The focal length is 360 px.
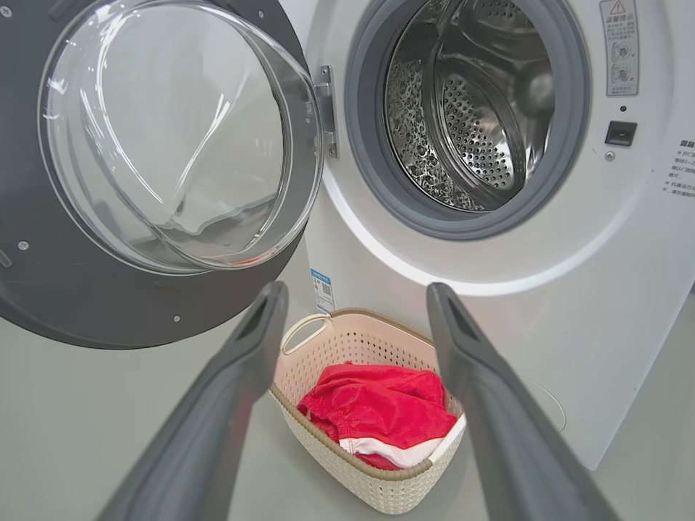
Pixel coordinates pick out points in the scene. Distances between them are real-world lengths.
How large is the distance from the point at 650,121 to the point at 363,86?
31.1cm

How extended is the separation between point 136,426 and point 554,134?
734 mm

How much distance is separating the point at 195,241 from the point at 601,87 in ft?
1.315

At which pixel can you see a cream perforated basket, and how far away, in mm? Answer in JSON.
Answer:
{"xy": [343, 347], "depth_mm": 611}

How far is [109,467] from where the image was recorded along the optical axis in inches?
20.19

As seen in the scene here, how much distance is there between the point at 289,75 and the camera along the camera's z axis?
0.405m

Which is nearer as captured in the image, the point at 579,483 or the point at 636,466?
the point at 579,483

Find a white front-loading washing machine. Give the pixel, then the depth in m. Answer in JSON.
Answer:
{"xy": [603, 303], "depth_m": 0.373}

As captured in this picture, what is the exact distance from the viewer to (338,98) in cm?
50.5

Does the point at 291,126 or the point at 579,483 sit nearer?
the point at 579,483

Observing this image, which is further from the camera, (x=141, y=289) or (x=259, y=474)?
(x=259, y=474)

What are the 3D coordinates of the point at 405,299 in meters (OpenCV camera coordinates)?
(0.091, 0.063, 0.560)

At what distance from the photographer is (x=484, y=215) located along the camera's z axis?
44.3 cm

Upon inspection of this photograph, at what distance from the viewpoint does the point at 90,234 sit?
29.7 centimetres

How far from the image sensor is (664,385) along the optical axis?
59.9cm

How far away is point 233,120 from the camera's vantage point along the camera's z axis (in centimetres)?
36.7

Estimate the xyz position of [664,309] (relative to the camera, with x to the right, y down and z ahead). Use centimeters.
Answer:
(30.7, 4.7, 33.6)

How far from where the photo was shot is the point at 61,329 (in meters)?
0.286

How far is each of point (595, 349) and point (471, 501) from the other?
0.257 metres
